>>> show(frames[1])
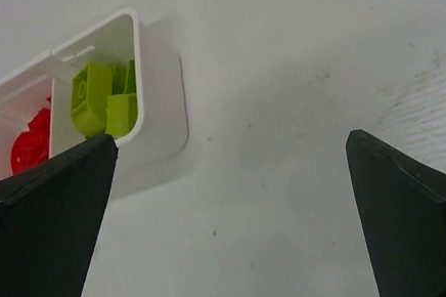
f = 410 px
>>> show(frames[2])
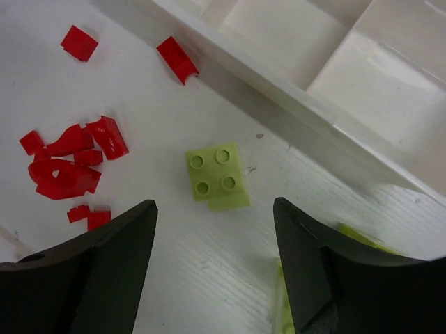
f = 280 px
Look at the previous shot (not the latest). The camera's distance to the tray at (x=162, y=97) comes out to 27.1 centimetres.
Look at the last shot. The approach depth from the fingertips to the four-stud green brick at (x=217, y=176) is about 2.1 centimetres.
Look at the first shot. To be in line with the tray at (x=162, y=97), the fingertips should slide 4.9 centimetres left.
